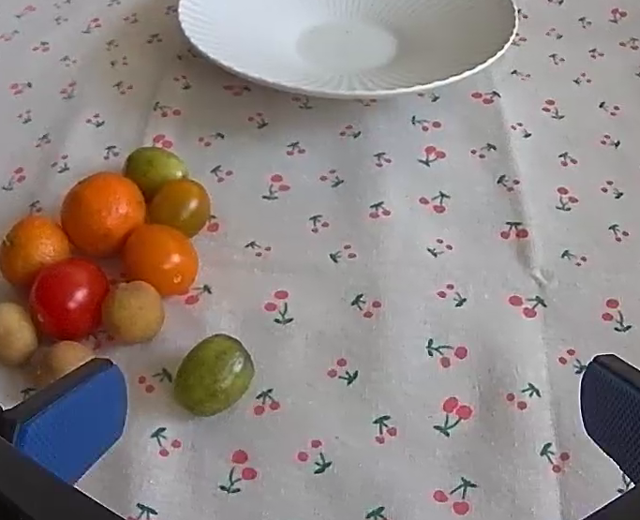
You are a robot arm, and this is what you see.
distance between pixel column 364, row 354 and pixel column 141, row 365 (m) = 0.097
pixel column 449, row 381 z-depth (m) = 0.294
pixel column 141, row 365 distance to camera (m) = 0.300
